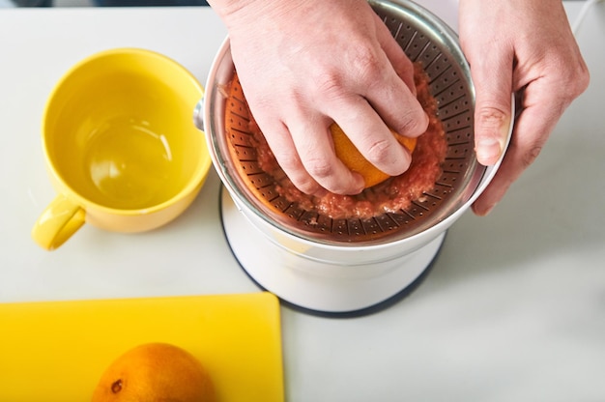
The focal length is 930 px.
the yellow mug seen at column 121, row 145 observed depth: 660 millimetres.
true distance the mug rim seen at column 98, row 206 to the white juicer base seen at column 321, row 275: 147 millimetres.
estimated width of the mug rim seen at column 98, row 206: 107 millimetres.
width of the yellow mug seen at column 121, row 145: 119 millimetres.
